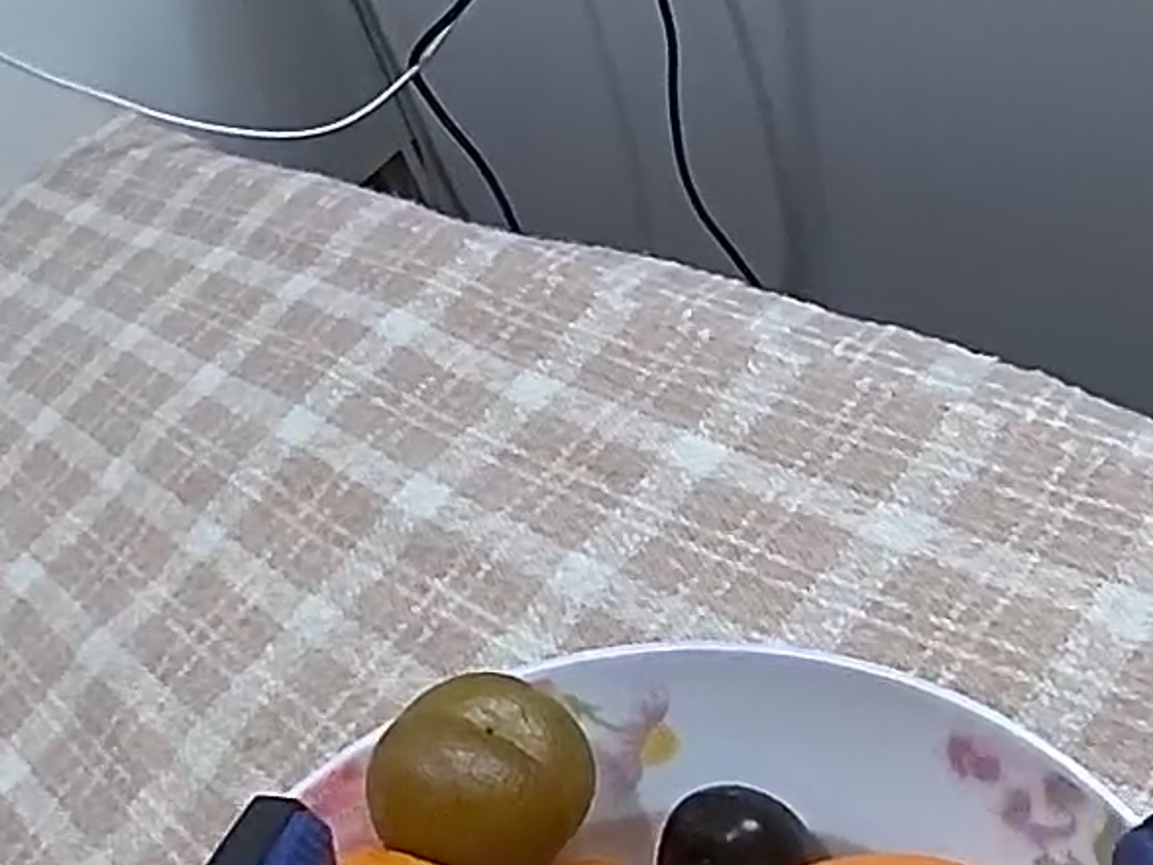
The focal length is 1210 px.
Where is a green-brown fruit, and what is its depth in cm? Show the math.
Location: (480, 775)
Edge pixels: (384, 734), (583, 817)
Apparent size = √((583 − 384)² + (817 − 734)²) = 216 px
Actual size ≈ 3.2 cm
Depth = focal length × actual size / apparent size = 1210 × 3.2 / 216 = 17.9 cm
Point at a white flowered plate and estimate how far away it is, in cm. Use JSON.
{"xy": [839, 732], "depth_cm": 18.3}
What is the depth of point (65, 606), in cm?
28.0
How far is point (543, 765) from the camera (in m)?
0.171
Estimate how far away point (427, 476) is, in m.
0.278
